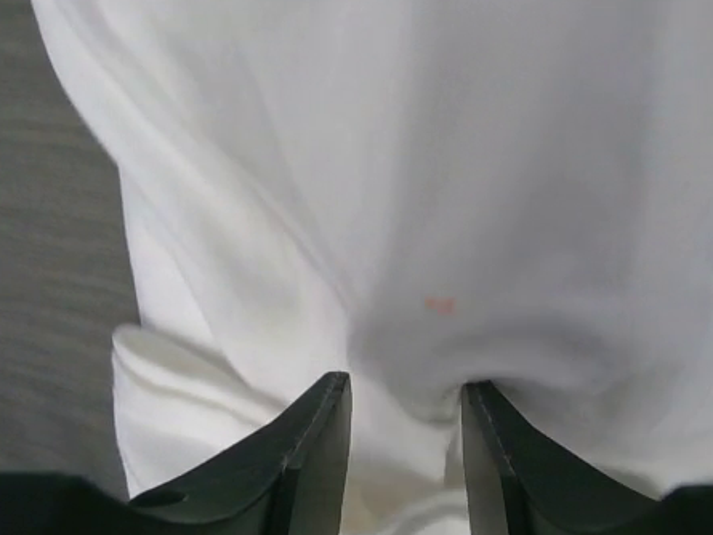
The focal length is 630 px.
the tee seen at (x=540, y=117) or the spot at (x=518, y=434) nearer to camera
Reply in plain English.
Between the tee seen at (x=540, y=117) and the spot at (x=518, y=434), the one more in the foreground is the spot at (x=518, y=434).
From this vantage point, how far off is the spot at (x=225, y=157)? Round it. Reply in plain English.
The distance from the camera to the spot at (x=225, y=157) comes out to 16 cm.
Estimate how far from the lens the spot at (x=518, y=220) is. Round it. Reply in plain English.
The z-distance from the camera to the spot at (x=518, y=220) is 13 cm.
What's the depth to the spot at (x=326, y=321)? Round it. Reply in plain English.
As far as I can tell, the spot at (x=326, y=321) is 16 cm from the camera.
